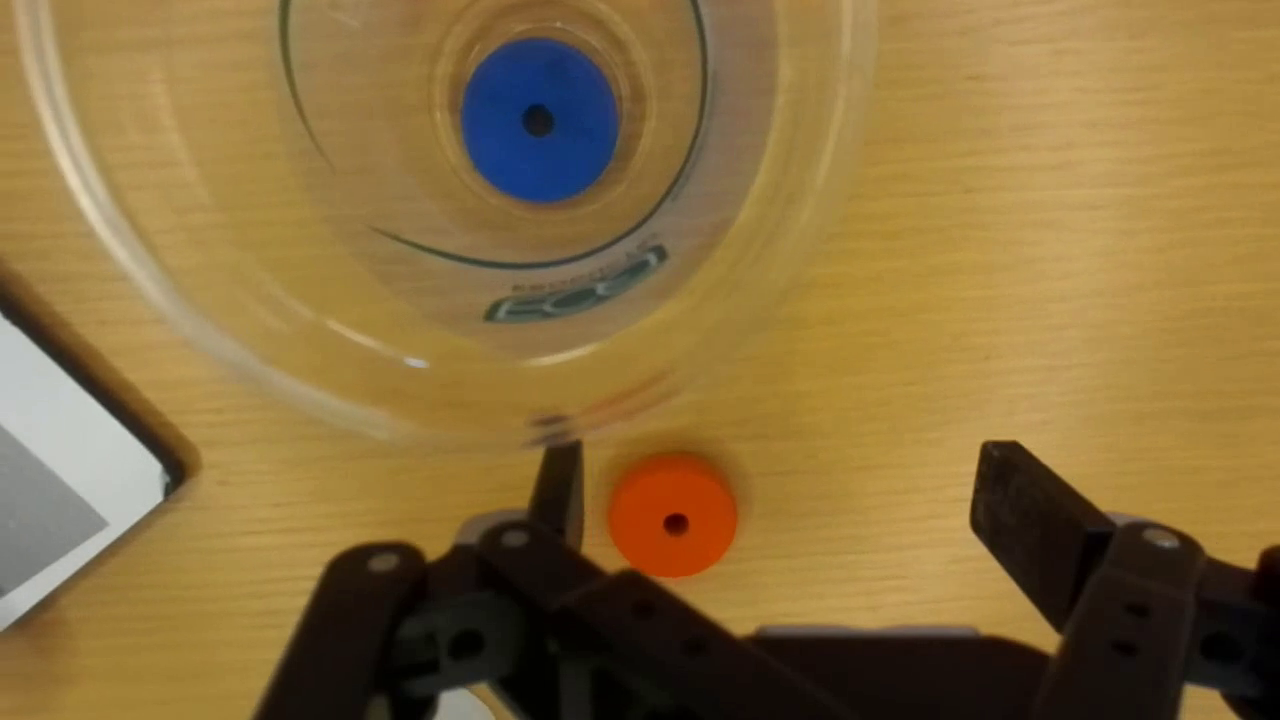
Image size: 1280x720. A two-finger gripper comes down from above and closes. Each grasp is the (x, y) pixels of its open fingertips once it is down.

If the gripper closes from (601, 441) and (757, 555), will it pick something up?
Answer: Yes

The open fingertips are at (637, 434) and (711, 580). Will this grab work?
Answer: Yes

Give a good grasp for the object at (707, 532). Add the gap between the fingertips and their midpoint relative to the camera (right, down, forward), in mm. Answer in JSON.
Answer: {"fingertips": [[572, 519], [771, 494]], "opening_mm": 59, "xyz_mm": [9, 42, 217]}

